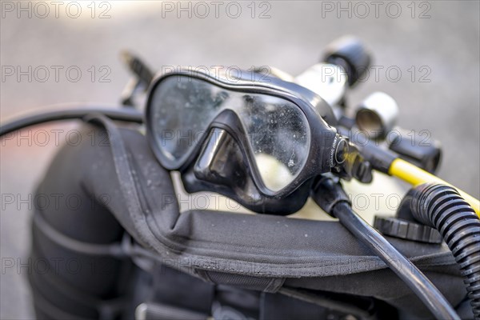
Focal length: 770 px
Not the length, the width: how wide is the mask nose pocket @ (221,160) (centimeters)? roughly 4.7 centimeters
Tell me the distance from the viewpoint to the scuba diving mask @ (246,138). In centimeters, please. roughly 63.0 centimeters
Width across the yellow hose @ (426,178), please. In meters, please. roughly 0.011 meters
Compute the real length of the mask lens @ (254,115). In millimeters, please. roughly 133 millimeters
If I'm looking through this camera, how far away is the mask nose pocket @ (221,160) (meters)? roughly 0.627 meters
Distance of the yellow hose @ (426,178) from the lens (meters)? roughly 0.623 meters
